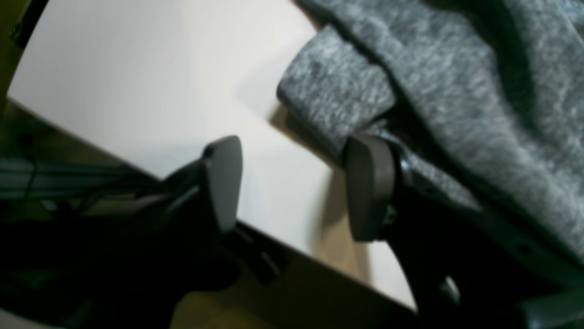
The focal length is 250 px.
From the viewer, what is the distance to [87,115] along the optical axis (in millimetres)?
155

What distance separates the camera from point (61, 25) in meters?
0.165

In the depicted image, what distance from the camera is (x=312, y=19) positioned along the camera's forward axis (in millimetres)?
139
